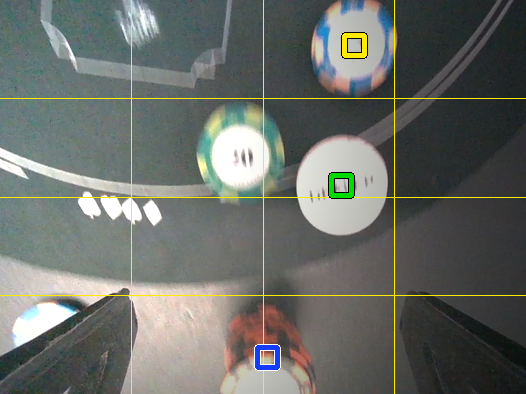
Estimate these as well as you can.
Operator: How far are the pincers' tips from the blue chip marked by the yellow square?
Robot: 12.7 centimeters.
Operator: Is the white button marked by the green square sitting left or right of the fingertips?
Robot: Right.
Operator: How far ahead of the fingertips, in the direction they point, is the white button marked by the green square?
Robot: 7.9 centimeters.
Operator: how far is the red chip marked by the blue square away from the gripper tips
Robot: 5.2 centimeters.
